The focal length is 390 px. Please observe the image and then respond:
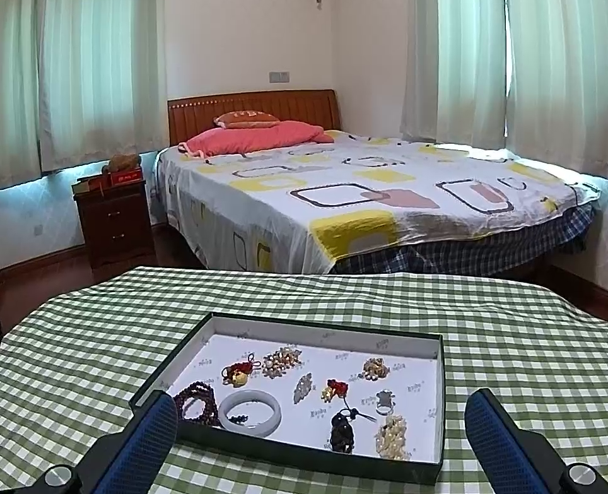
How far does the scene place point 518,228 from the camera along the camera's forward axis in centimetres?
114.6

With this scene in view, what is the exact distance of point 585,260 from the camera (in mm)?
1521

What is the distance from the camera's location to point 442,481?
0.985 feet

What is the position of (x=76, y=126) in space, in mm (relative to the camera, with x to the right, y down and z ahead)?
(-1487, -827, 2160)

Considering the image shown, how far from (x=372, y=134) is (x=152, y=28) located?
176.4cm

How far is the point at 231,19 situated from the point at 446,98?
1721mm

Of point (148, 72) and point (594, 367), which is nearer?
point (594, 367)

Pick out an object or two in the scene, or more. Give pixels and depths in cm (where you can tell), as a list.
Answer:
- white bangle [251,412]
- shallow dark-rimmed tray [439,388]: 40.5 cm

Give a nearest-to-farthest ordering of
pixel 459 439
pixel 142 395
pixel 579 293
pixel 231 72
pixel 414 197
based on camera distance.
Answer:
pixel 459 439
pixel 142 395
pixel 414 197
pixel 579 293
pixel 231 72

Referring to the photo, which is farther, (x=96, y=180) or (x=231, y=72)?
(x=231, y=72)

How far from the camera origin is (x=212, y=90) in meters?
2.673

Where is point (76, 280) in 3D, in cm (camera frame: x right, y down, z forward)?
(-138.0, 16.6, 206.8)

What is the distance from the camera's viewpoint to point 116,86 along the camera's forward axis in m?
2.255

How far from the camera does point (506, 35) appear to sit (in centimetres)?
161.0

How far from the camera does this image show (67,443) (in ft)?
1.153

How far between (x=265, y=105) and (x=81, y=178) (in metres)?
1.431

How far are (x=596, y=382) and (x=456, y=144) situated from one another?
6.122 feet

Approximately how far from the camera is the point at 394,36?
2.362m
